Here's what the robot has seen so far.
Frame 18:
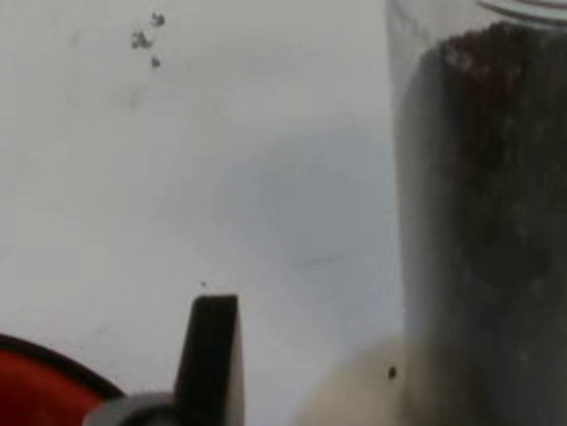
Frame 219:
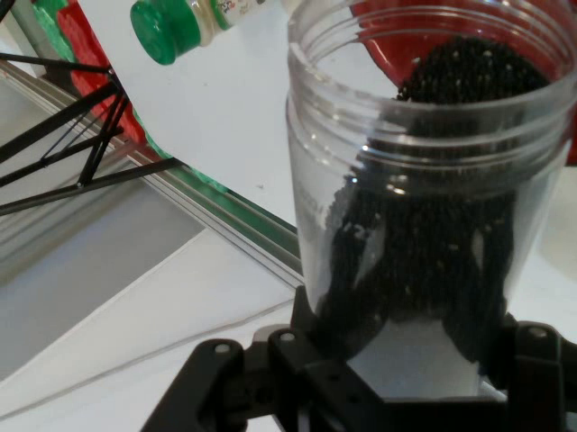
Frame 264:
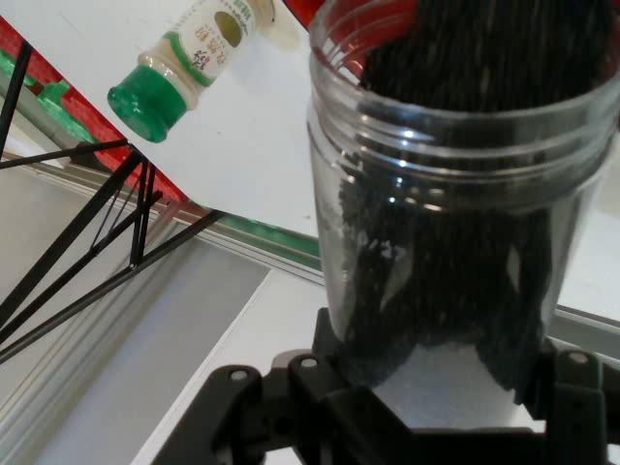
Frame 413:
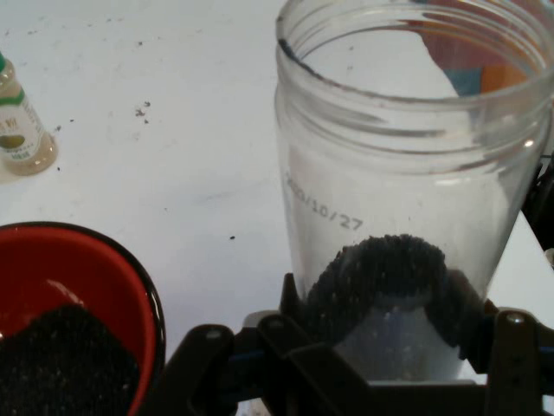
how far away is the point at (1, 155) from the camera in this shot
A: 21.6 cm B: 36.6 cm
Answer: B
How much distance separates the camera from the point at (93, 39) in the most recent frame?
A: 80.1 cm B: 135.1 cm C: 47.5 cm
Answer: C
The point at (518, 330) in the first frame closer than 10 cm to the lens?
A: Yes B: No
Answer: B
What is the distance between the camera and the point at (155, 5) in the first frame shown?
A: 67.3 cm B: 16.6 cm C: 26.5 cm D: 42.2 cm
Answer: D
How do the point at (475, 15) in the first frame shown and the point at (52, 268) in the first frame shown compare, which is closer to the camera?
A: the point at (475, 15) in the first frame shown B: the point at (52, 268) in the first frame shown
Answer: A
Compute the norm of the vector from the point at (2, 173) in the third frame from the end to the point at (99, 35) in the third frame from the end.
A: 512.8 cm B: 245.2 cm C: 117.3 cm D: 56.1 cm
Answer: D
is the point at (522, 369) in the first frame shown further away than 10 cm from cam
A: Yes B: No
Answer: A
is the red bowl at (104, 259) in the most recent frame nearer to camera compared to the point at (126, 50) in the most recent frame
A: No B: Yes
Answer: B
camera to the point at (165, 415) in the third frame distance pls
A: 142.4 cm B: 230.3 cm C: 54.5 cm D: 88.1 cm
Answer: D
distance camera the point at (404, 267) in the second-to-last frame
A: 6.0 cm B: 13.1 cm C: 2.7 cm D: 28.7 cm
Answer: B
